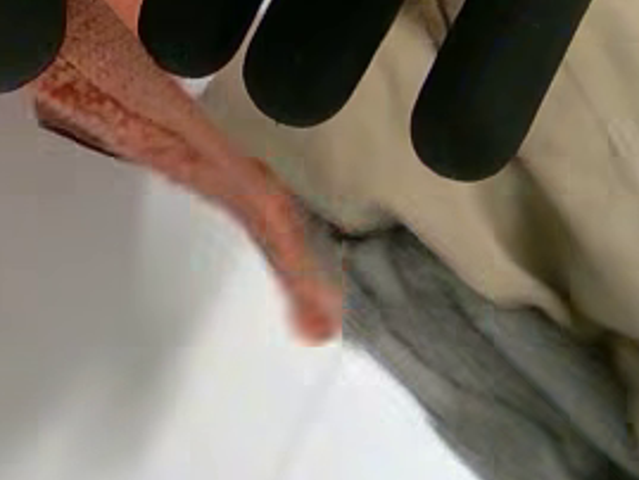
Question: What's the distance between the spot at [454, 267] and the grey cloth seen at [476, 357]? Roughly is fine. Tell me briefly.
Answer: distance from the spot at [454, 267] to the grey cloth seen at [476, 357] is roughly 40 millimetres

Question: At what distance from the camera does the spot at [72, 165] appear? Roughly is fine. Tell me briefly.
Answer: The depth of the spot at [72, 165] is 254 millimetres.

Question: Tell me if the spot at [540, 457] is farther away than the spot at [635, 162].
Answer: yep

